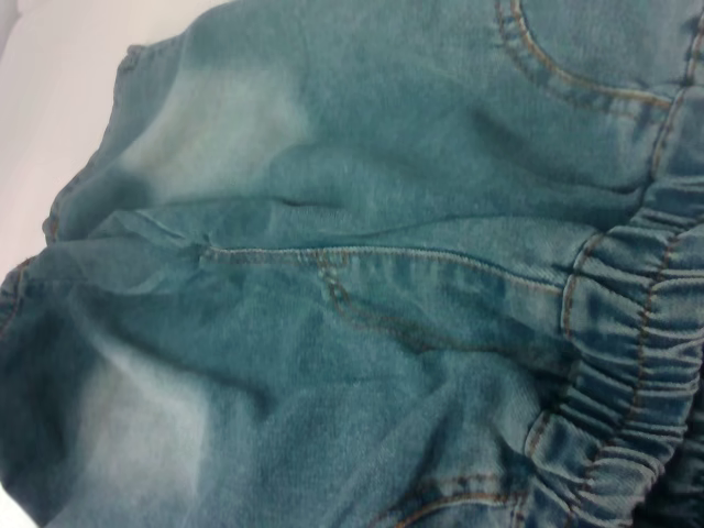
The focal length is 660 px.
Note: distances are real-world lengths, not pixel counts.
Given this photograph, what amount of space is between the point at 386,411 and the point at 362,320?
0.04 metres

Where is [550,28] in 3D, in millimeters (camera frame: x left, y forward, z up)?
(-75, 262, 93)

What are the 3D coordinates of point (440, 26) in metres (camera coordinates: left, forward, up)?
(-0.036, 0.295, 0.105)

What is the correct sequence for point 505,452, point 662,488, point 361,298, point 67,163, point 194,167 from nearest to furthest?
point 662,488 < point 505,452 < point 361,298 < point 194,167 < point 67,163

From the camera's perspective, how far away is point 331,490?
289 mm

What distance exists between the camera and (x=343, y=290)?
0.32 m

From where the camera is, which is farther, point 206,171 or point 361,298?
point 206,171

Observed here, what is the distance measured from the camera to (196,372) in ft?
1.24

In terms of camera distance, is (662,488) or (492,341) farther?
(492,341)

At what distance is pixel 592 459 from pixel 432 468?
0.06 metres

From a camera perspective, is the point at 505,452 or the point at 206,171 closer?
the point at 505,452

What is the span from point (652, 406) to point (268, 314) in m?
0.20

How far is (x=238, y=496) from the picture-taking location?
1.066 ft

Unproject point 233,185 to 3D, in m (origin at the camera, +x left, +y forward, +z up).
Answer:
(0.073, 0.387, 0.047)

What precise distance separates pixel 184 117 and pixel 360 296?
220mm

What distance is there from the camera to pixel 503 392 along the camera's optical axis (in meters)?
0.25

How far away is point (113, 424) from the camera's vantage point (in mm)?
424

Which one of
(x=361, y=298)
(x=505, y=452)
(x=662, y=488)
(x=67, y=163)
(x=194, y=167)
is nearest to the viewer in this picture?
(x=662, y=488)

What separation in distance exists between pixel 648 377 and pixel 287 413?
169mm

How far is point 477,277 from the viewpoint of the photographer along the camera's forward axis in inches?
10.21

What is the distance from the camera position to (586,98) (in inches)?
9.89

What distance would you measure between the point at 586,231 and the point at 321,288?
0.14 m

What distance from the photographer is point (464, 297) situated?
26.5 cm
